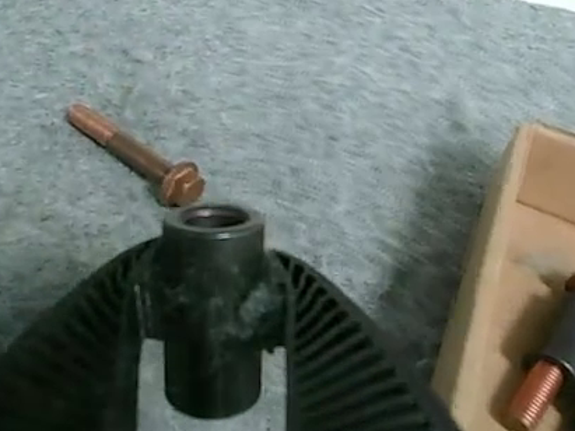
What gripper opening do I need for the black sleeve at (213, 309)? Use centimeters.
2.5

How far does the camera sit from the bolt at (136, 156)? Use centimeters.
25.6

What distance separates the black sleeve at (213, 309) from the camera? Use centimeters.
10.7

